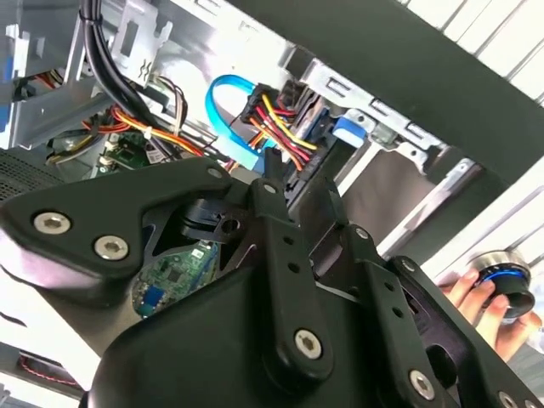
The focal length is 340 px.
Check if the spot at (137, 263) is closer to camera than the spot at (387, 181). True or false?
True

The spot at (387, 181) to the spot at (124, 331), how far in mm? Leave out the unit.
263

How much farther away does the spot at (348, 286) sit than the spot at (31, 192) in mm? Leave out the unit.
32

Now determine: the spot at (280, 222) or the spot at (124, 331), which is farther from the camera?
spot at (280, 222)

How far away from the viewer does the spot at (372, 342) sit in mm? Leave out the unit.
79

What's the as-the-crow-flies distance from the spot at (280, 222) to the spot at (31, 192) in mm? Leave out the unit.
61

